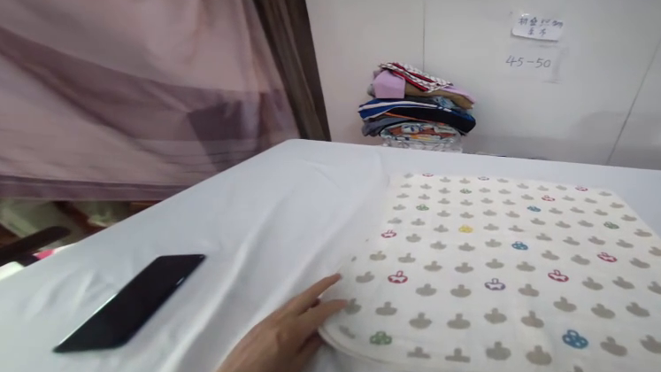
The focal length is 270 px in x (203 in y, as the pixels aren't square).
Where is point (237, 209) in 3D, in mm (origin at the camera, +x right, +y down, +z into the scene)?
(-179, 60, 732)

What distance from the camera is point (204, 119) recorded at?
4.808ft

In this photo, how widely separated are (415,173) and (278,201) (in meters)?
0.323

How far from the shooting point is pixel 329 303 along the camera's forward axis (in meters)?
0.438

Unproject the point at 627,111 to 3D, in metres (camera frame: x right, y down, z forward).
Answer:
(1.320, -0.426, 0.834)

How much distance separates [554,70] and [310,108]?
1.453m

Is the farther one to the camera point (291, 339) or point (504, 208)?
point (504, 208)

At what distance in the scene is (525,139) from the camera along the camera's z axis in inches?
45.00

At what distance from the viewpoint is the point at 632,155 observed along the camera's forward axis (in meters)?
0.954

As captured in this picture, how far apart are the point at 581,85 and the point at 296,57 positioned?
5.019 feet

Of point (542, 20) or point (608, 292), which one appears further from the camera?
point (542, 20)

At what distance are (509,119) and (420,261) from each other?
1.094 m

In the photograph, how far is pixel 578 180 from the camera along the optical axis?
544 mm

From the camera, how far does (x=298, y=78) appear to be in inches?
66.71

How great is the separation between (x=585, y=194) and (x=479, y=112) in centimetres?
83.1

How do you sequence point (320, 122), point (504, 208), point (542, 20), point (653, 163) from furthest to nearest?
point (320, 122) > point (653, 163) > point (542, 20) > point (504, 208)

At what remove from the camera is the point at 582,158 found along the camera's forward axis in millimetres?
1077

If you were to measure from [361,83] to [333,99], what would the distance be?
207 millimetres

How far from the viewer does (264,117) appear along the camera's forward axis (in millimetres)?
1790

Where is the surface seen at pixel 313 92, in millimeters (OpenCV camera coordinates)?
(-113, -750, 1762)

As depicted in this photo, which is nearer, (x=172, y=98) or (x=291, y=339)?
(x=291, y=339)

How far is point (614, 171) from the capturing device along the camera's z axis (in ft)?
1.764

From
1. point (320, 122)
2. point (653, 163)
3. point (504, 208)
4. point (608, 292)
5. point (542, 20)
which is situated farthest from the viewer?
point (320, 122)
